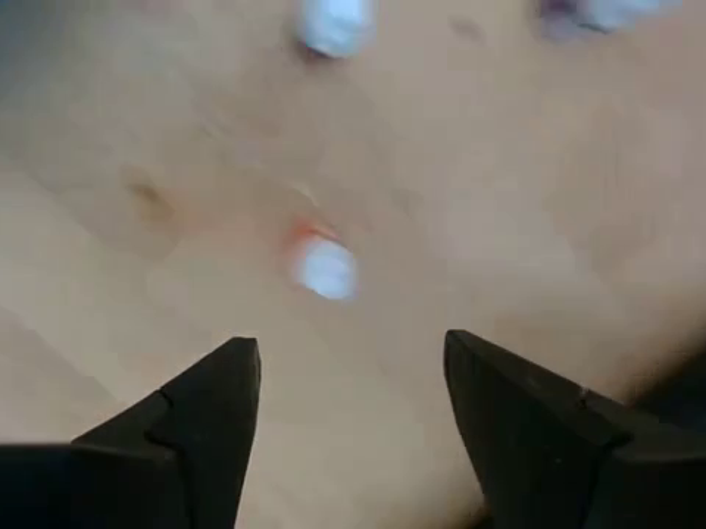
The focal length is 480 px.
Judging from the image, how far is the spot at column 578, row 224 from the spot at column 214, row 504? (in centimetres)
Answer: around 19.4 centimetres
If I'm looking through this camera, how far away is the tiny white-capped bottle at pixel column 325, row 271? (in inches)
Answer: around 7.5 inches
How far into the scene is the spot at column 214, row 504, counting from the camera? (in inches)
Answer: around 2.7 inches
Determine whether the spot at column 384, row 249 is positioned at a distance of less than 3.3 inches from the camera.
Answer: nope
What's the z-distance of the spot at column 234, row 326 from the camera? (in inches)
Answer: around 7.6 inches
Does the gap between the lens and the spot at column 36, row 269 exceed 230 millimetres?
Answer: nope
